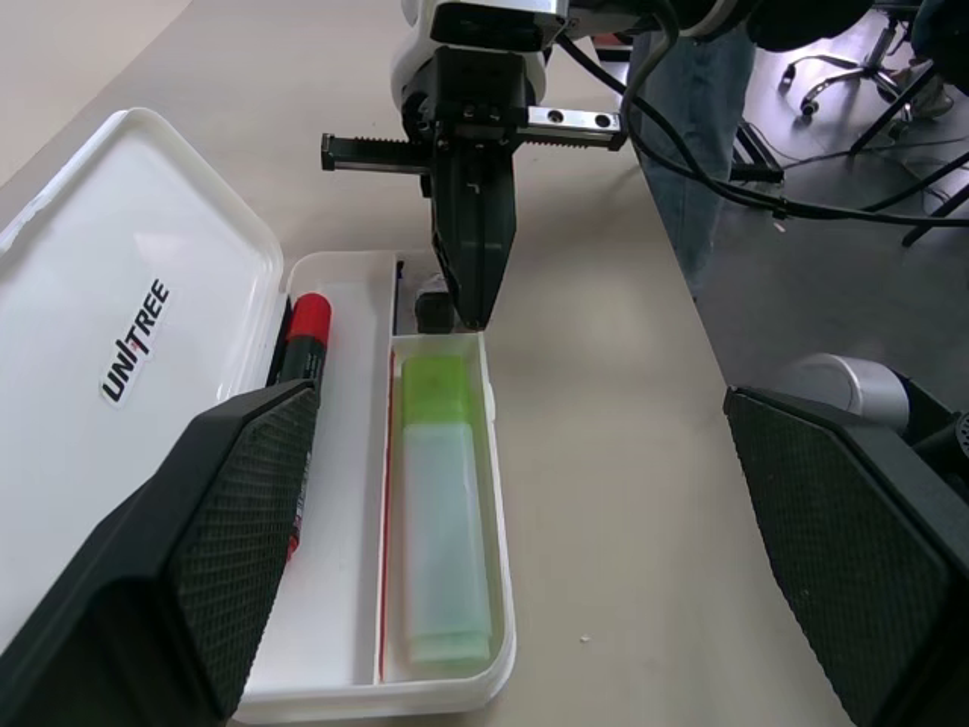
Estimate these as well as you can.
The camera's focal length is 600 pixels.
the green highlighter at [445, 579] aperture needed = 0.024 metres
